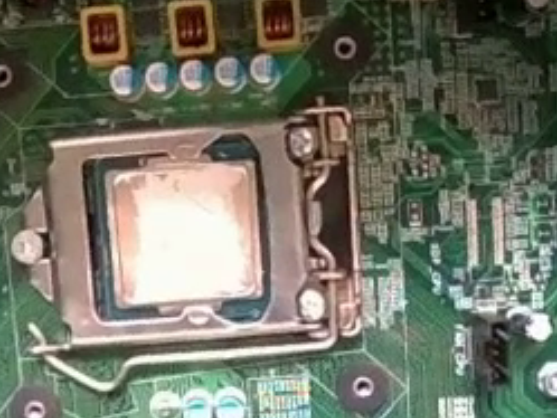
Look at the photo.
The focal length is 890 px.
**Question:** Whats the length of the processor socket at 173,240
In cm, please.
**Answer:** 7.3 centimetres

